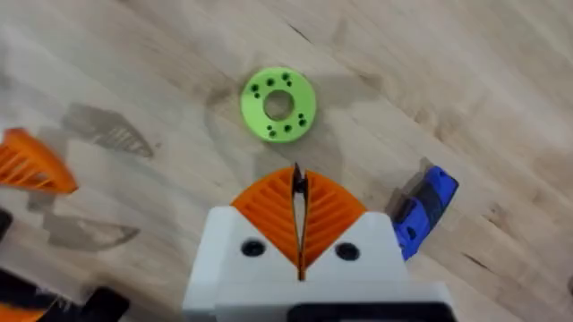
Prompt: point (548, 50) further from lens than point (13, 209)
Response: yes

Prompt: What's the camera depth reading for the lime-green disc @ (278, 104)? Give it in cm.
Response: 40.9

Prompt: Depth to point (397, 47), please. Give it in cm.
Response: 42.7

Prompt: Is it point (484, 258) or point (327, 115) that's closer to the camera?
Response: point (327, 115)

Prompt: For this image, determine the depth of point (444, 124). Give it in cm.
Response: 45.9

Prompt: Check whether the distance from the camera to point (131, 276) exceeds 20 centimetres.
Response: yes

